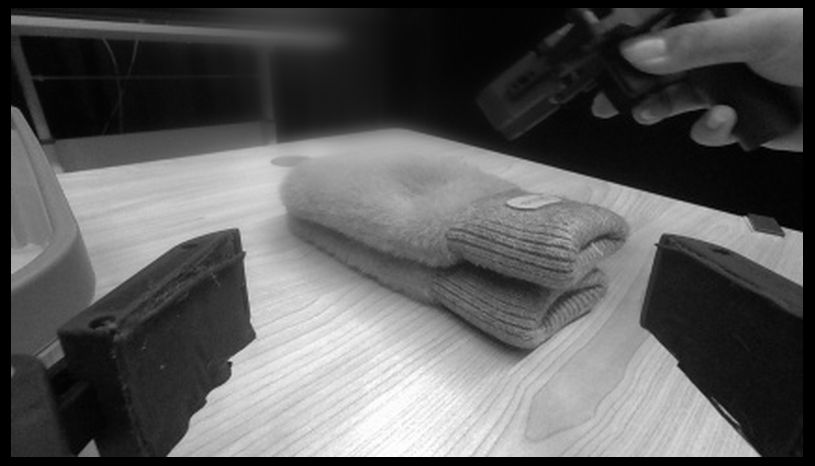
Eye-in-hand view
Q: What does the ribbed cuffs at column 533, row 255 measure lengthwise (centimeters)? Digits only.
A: 8.2
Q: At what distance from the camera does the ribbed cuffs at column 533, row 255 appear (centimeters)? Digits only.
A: 17.3
